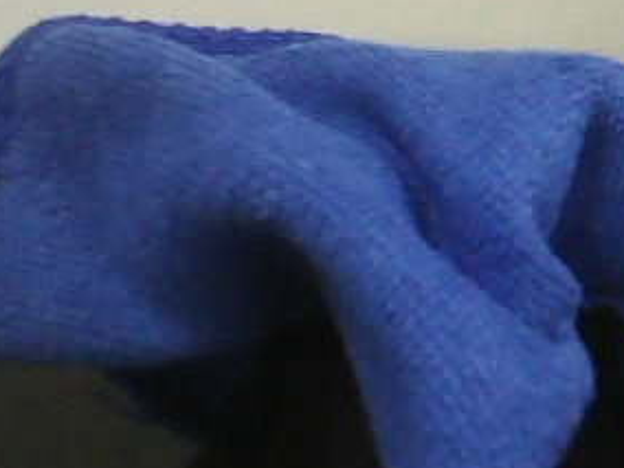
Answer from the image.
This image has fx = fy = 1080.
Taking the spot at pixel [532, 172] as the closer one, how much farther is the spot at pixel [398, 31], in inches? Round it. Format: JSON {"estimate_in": 35}
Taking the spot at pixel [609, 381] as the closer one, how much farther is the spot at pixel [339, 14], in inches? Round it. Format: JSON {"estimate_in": 35}
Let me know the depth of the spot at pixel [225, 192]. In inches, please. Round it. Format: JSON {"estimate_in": 4}
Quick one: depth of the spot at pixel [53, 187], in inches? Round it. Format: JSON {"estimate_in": 5}
